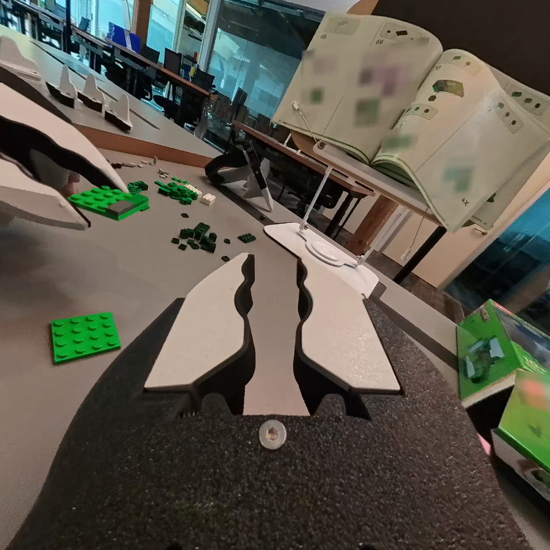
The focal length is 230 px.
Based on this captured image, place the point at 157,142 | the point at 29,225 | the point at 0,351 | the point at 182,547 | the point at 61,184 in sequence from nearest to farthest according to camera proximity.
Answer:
the point at 182,547
the point at 0,351
the point at 61,184
the point at 29,225
the point at 157,142

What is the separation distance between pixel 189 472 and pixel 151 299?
18.1 centimetres

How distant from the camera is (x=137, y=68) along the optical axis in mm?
2518

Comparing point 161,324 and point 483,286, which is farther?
point 483,286

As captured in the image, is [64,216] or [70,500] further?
[64,216]

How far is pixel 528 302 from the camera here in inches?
92.38

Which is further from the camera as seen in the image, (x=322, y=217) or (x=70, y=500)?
(x=322, y=217)

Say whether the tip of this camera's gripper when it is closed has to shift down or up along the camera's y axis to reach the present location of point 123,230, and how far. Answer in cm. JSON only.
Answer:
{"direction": "up", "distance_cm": 4.0}

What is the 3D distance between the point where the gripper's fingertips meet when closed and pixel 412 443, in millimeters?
108

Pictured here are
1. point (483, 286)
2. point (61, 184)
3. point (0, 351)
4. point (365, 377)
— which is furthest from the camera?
point (483, 286)

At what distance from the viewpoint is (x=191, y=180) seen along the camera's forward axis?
0.483 metres

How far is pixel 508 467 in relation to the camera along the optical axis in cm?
21.6

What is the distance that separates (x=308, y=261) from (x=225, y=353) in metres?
0.065

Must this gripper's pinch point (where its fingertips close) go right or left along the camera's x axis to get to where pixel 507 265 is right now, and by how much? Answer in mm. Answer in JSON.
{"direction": "right", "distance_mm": 2882}

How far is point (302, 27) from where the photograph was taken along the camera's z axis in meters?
3.625

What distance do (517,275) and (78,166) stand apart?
13.483 ft

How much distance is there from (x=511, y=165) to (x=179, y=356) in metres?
0.465

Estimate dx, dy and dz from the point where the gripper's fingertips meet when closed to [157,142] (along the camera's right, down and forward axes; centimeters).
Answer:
(-25.1, -27.2, 34.7)

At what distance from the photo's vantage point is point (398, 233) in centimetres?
341.7

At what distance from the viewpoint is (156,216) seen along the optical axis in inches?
12.25

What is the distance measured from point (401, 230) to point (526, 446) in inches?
146.05

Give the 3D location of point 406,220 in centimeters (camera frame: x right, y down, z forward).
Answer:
(188.4, -77.7, 330.3)

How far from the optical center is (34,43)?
89.1 centimetres

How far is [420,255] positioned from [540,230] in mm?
2571

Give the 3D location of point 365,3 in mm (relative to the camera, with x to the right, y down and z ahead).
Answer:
(136, -409, 347)

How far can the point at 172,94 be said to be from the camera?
3.246 m

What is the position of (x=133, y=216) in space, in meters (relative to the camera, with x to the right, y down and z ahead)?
(-0.176, -0.073, 0.288)
